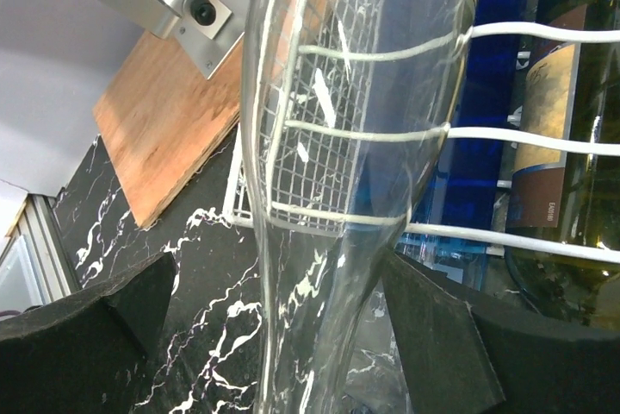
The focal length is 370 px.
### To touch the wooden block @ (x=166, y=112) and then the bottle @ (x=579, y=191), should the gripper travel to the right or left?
right

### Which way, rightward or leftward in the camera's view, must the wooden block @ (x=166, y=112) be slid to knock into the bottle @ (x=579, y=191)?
rightward

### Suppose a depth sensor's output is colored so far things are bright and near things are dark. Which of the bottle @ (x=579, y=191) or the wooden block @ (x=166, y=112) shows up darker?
the bottle

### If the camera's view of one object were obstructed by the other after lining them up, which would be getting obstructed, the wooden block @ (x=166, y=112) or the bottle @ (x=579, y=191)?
the wooden block

